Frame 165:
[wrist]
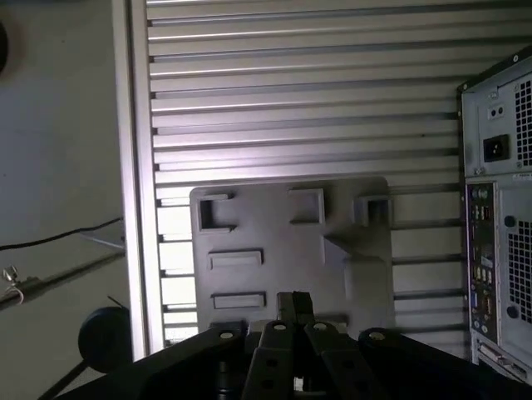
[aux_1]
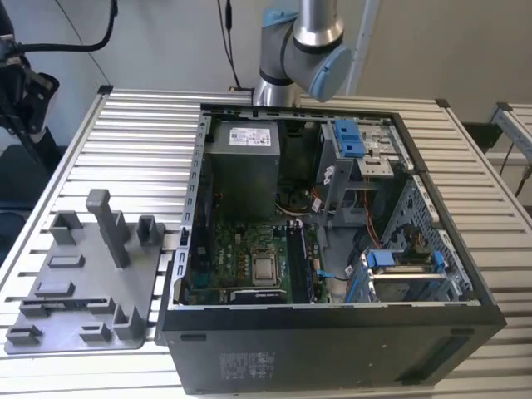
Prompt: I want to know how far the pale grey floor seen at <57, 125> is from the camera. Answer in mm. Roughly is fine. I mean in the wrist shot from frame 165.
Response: Roughly 1164 mm.

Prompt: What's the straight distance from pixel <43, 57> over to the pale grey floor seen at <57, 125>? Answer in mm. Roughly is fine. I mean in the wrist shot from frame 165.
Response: roughly 243 mm

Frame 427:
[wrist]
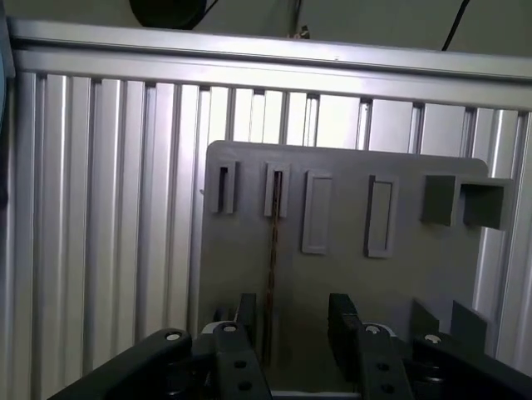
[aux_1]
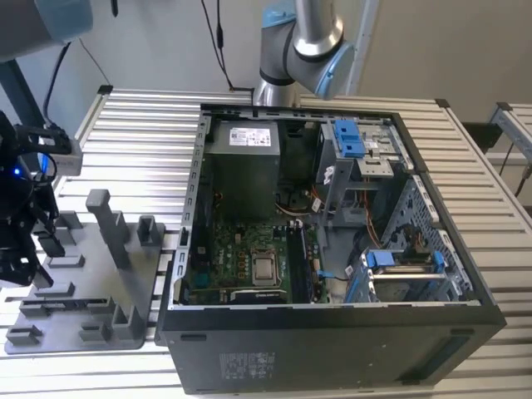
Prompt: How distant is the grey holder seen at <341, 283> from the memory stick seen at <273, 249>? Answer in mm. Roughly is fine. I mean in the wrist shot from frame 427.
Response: The distance is about 57 mm.

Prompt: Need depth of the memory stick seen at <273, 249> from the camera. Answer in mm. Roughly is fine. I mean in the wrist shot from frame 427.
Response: 236 mm.

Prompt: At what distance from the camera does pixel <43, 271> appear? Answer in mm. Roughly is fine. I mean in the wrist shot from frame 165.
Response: Roughly 1189 mm.

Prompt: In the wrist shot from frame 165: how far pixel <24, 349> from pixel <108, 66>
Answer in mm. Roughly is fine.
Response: Best guess: 1079 mm.

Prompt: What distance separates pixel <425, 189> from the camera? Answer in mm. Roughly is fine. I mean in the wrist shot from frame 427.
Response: The camera is 235 mm from pixel <425, 189>.

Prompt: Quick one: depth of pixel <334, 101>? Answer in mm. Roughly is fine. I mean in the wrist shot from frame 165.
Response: Its depth is about 360 mm.

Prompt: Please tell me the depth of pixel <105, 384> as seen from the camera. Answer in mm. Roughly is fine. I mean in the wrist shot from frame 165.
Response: Its depth is about 82 mm.

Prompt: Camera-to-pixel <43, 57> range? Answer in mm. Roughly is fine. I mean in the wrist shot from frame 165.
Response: It's roughly 1155 mm from the lens.

